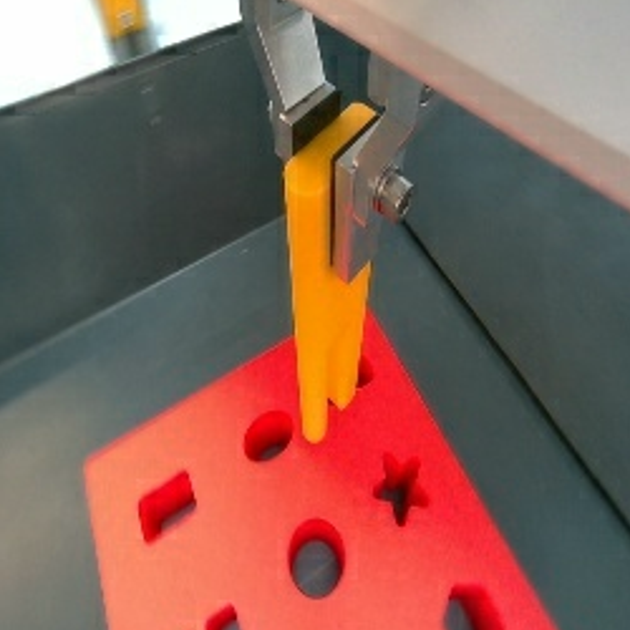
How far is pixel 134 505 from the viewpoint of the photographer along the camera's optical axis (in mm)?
258

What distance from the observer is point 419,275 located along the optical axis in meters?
0.41

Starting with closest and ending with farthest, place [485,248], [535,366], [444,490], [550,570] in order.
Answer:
[444,490], [550,570], [535,366], [485,248]

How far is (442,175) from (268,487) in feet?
0.95

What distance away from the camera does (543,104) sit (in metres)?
0.07

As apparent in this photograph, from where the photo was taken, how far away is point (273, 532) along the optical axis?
251mm

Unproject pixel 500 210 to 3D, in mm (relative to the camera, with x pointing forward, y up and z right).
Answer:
(364, 73, 171)

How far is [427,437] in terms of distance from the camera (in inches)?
11.04

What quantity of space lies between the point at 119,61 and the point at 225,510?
10.84 inches

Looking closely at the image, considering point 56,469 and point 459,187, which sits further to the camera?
point 459,187

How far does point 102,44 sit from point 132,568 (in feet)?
1.02

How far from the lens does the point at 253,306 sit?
388mm

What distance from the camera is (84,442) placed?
1.068ft

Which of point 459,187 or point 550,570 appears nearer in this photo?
point 550,570

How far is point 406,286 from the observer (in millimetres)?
401

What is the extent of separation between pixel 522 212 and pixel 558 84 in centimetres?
32.5

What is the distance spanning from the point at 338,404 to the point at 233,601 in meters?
0.11

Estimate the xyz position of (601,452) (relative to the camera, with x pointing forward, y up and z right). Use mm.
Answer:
(309, -81, 225)

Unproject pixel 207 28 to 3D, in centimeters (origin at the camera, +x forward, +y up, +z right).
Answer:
(33.6, 18.5, -9.2)

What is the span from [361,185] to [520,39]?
2.34 inches

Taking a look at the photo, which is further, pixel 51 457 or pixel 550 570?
pixel 51 457

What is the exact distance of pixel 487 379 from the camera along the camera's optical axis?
35.5cm

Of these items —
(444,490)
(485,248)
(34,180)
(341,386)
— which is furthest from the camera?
(485,248)
